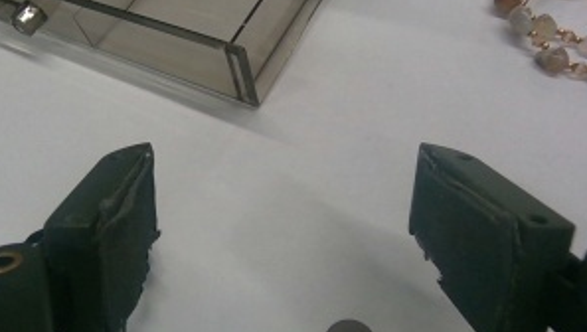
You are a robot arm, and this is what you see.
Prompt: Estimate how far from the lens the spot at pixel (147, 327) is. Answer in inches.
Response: The spot at pixel (147, 327) sits about 4.7 in away.

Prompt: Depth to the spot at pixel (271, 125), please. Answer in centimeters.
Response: It's roughly 14.9 cm from the lens.

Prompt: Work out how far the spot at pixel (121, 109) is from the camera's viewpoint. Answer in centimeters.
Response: About 15.6 cm from the camera.

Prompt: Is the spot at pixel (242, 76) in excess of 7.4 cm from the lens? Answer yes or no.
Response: yes

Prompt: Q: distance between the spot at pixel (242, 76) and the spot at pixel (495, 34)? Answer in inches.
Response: Looks like 3.7 in.

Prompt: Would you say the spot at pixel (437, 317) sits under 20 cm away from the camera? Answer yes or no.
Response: yes

